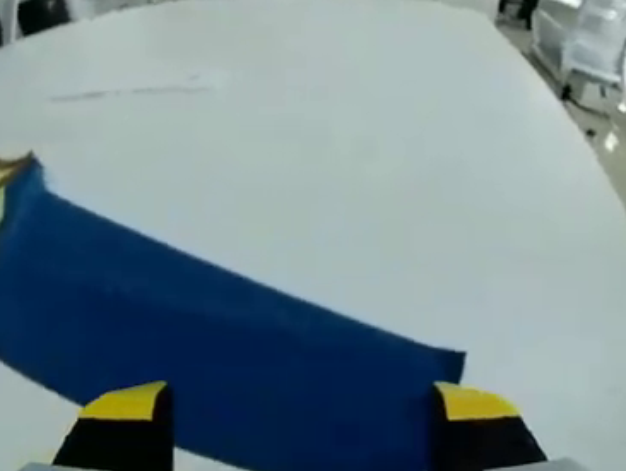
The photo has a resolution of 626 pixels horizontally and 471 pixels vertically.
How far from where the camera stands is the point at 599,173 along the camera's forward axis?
289mm

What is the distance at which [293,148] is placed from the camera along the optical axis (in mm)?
304

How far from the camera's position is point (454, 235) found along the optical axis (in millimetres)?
237

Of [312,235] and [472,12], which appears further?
[472,12]

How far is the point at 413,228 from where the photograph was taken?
241 mm

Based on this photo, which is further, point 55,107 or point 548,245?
point 55,107

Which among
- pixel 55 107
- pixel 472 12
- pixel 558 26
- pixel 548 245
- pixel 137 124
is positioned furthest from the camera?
pixel 558 26

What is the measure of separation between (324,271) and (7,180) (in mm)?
350

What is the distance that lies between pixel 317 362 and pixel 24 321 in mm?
197

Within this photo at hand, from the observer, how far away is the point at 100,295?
0.663 feet

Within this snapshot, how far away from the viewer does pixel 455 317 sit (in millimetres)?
195

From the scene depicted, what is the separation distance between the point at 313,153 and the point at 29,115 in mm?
451

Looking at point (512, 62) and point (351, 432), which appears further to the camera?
point (512, 62)

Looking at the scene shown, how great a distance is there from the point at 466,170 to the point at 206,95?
290 mm

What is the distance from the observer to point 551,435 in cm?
14.2

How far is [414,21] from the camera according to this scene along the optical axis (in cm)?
59.7

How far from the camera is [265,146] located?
30.8 centimetres

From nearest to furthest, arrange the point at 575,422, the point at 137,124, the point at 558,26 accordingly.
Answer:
1. the point at 575,422
2. the point at 137,124
3. the point at 558,26

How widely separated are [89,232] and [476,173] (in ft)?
1.031

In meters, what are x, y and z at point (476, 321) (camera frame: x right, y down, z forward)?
(0.096, 0.050, 0.193)

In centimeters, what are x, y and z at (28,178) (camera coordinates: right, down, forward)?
(-28.0, -5.5, 27.5)

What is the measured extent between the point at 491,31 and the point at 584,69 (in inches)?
51.79

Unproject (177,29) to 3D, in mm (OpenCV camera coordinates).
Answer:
(-265, -406, 598)
